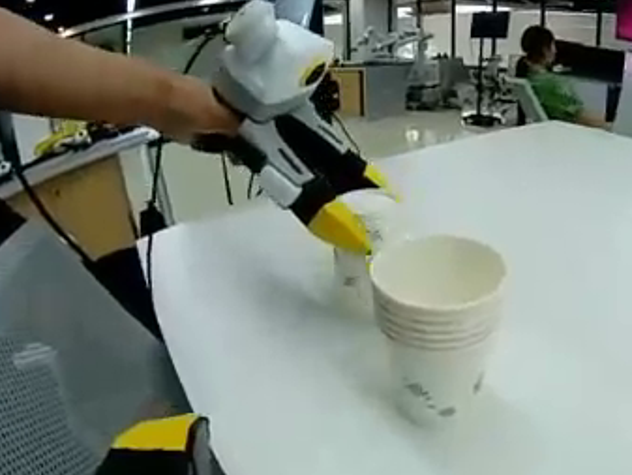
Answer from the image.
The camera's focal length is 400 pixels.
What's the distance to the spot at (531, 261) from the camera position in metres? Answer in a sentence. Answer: The scene depth at the spot at (531, 261) is 0.378 metres.
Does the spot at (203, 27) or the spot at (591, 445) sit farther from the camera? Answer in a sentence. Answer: Depth comparison of the spot at (203, 27) and the spot at (591, 445): the farther is the spot at (203, 27).
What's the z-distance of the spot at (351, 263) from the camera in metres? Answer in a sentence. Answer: The camera is separated from the spot at (351, 263) by 0.309 metres.
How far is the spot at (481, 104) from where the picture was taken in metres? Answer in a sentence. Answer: From the lens, the spot at (481, 104) is about 4.363 metres away.
